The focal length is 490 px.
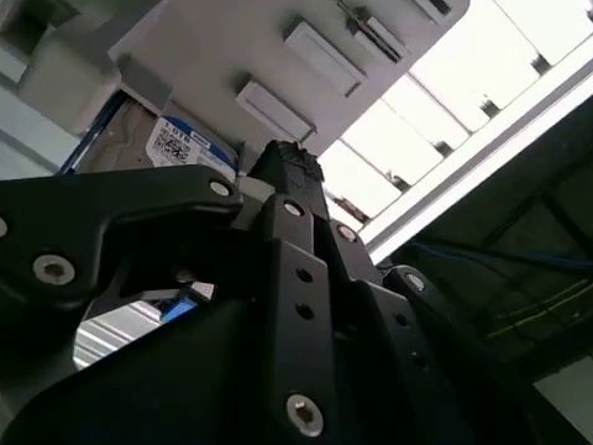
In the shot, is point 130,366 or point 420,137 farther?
point 420,137

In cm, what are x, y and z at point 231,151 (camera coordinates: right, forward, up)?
(-4.4, 33.0, 4.8)

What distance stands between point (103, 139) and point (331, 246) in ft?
0.540

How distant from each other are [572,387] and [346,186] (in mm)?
1616

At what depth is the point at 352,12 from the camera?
11.20 inches

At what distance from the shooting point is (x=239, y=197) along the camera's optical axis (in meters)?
0.113

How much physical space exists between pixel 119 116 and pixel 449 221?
1.243 m

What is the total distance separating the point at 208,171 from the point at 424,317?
2.32 inches

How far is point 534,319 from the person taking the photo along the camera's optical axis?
158.7cm

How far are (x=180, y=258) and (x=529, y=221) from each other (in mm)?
1425

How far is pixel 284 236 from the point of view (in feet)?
0.351

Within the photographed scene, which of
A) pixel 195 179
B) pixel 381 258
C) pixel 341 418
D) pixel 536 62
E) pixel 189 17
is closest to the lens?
pixel 341 418

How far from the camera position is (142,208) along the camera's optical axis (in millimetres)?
91

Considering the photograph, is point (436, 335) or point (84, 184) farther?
point (436, 335)

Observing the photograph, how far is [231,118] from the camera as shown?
32.4 cm

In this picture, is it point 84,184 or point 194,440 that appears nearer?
point 194,440

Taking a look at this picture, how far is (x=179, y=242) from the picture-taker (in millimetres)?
105

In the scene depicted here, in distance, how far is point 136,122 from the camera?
0.266 m

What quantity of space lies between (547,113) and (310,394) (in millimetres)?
337

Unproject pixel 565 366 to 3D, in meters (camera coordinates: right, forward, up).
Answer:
(0.845, 1.630, -0.453)

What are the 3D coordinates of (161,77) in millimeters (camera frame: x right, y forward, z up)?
(-87, 306, 94)

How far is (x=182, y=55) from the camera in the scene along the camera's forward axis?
0.299 metres

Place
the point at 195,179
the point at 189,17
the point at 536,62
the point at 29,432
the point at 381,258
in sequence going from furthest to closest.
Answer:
the point at 381,258
the point at 536,62
the point at 189,17
the point at 195,179
the point at 29,432
